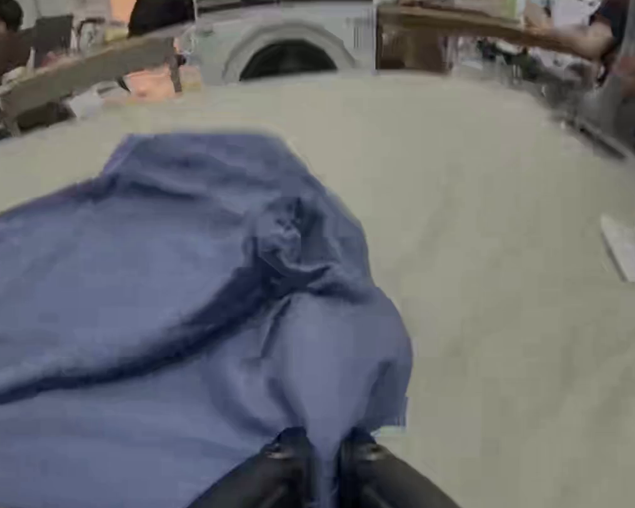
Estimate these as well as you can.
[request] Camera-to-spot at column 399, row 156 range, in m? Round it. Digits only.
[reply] 0.40
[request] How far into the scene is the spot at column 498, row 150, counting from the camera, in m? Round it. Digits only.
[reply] 0.43
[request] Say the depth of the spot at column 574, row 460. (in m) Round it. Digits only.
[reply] 0.13
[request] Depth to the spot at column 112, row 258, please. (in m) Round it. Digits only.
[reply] 0.23
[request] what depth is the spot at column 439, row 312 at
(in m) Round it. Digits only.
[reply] 0.21
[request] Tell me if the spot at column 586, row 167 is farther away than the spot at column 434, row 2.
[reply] nope
